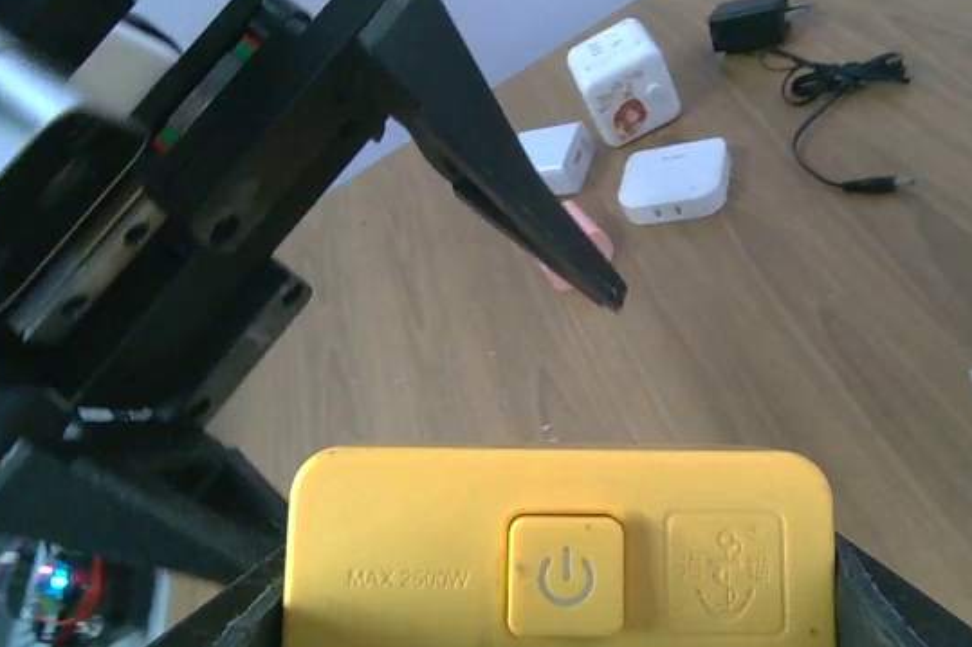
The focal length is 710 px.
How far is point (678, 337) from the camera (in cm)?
37.8
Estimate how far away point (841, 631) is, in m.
0.078
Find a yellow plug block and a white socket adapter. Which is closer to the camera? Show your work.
Yellow plug block: at (559, 604), depth ~ 7.2 cm
White socket adapter: at (671, 184), depth ~ 42.6 cm
Compare the depths: 7.2 < 42.6
Closer to the camera: yellow plug block
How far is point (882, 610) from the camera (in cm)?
7.3
